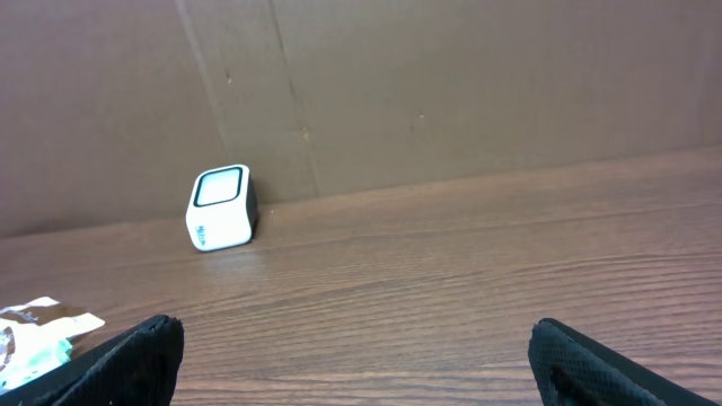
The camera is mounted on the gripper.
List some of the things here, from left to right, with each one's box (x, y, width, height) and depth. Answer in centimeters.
1. plastic snack bag: [0, 297, 105, 98], 39.0 cm
2. white box: [186, 165, 71, 86], 52.2 cm

